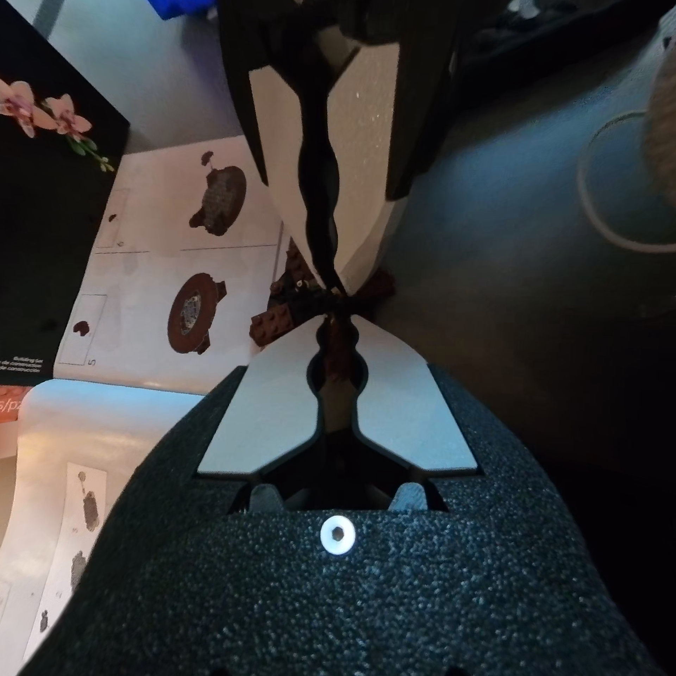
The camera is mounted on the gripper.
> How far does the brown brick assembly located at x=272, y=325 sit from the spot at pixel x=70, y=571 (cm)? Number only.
19.3
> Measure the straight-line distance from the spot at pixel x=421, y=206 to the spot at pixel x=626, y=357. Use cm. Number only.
12.5
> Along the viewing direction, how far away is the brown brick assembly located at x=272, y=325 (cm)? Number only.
16.2
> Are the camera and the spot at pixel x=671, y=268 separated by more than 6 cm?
yes
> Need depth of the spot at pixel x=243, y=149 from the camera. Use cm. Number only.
21.6
